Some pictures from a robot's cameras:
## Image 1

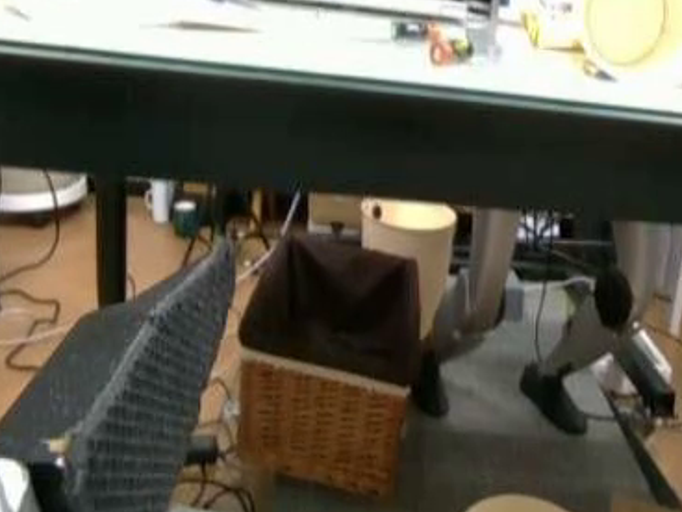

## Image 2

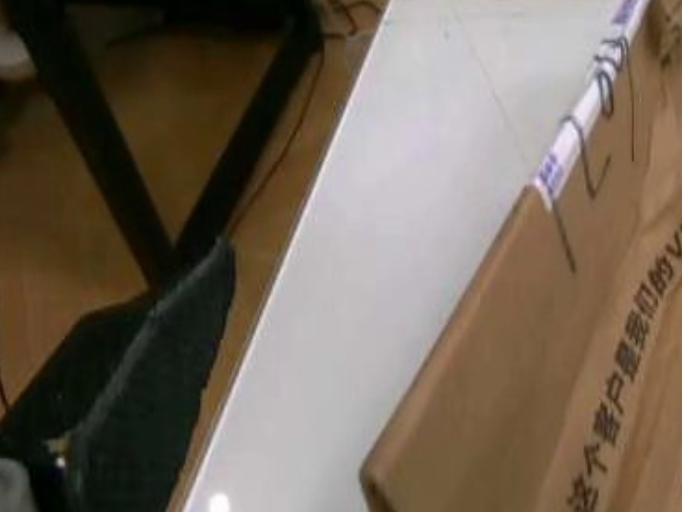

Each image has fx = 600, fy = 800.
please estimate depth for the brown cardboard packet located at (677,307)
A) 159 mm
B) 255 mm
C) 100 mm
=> A
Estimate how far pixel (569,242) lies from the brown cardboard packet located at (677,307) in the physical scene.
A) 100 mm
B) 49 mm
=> B
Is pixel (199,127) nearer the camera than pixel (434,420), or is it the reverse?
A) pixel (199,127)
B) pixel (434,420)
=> B
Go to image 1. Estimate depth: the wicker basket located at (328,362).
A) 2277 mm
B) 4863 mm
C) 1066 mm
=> C
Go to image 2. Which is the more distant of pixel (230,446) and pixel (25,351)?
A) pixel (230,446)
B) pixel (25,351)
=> B
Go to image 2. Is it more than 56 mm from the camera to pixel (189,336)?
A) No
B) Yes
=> B
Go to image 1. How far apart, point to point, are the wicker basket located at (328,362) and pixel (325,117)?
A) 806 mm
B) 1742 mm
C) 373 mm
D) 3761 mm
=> A
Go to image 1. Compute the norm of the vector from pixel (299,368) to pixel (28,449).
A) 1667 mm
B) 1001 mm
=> B
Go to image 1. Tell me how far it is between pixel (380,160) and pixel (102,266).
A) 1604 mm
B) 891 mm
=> B
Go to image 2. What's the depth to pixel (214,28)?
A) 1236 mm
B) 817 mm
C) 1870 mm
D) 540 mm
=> C
